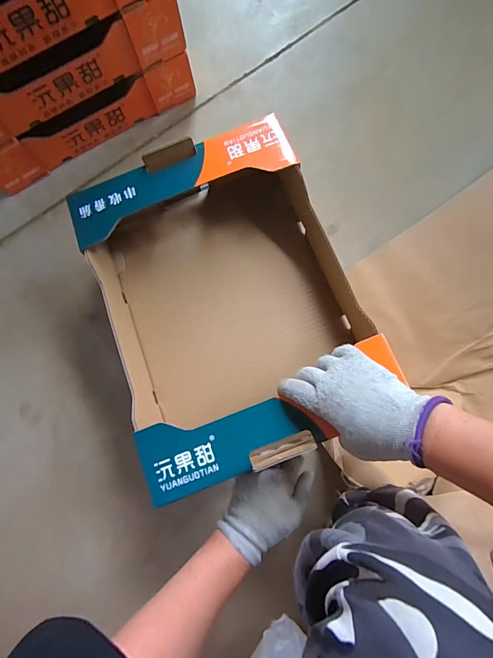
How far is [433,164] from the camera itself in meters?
0.613

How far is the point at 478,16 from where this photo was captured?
630 mm

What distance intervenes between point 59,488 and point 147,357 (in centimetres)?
30.5

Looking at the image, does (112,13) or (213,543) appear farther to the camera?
(112,13)

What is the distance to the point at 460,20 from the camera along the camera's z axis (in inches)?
24.70

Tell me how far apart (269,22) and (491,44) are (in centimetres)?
40.2

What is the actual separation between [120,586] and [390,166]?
826mm

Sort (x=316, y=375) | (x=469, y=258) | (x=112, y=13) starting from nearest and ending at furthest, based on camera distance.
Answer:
(x=316, y=375)
(x=112, y=13)
(x=469, y=258)

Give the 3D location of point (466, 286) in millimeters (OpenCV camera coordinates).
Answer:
(360, -69, 574)

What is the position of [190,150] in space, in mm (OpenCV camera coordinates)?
(-70, -224, 440)

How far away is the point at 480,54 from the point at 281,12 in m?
0.370

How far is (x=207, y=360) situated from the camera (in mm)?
491

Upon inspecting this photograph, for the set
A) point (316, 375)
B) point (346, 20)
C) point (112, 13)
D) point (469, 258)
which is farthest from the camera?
point (346, 20)

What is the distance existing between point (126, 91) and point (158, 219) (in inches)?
9.65

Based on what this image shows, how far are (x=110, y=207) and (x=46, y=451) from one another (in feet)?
1.400

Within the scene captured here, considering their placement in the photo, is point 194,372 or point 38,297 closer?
point 194,372

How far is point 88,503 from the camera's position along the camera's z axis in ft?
1.914

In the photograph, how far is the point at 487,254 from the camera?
56.8 cm

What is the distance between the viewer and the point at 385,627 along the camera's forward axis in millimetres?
162

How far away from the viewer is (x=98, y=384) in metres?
0.611

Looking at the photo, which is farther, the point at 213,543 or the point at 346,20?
the point at 346,20

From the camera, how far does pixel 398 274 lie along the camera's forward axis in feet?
1.978

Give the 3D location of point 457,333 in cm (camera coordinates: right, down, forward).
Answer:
(34.2, 0.7, 57.0)
